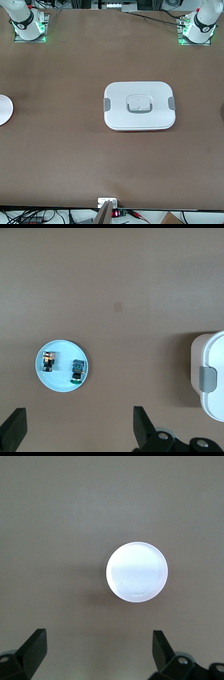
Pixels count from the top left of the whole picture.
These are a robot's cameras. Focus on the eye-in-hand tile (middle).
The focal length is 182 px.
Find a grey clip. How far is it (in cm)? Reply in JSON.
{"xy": [208, 379], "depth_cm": 44.2}
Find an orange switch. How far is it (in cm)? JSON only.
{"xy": [49, 360], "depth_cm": 60.3}
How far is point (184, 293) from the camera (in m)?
0.56
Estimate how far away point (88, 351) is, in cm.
62.2
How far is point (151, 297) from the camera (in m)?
0.57
